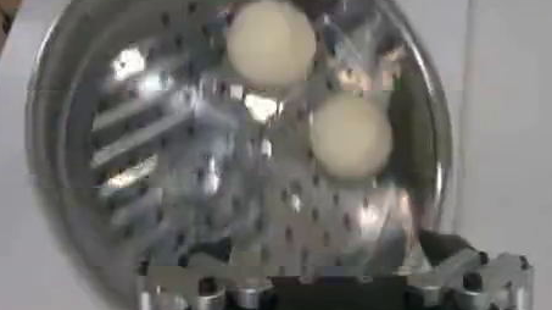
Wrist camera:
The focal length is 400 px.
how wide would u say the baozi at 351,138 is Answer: 7cm.
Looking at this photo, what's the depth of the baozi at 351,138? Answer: 32cm.
